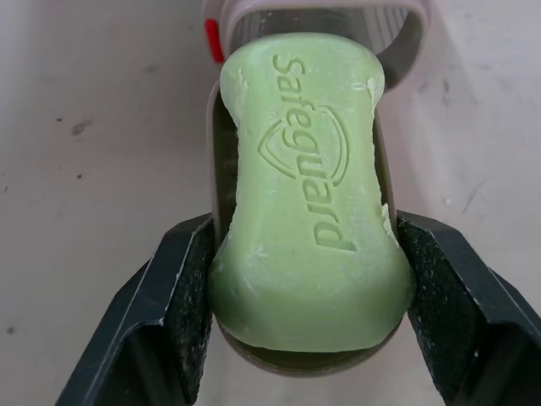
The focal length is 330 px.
Q1. Estimate depth: the surface at 262,210.
A. 79 mm
B. 118 mm
A1. A.

Q2. How far back from the lens is the surface at 348,98?
A. 133 mm
B. 284 mm
C. 91 mm
D. 194 mm
A2. C.

Q3. I need to know which of the green soap bar near 304,194 and the surface at 229,33 is farther from the camera.
A. the green soap bar near 304,194
B. the surface at 229,33
A3. B.

Q4. Roughly how far is the green soap bar near 304,194 from the grey tray near 296,359 in the actual scene?
A. 27 mm
B. 40 mm
C. 19 mm
A4. B.

Q5. Is the separation between the grey tray near 296,359 and the camera under 46 mm?
A. No
B. Yes
A5. A.

Q6. need distance the surface at 229,33 to the surface at 279,291
A. 43 mm
B. 78 mm
A6. B.

Q7. The surface at 285,364 or the surface at 215,134: which one is nearer the camera?
A. the surface at 285,364
B. the surface at 215,134
A7. A.

Q8. i need the depth for the surface at 279,291
A. 111 mm
B. 173 mm
C. 71 mm
D. 46 mm
A8. C.

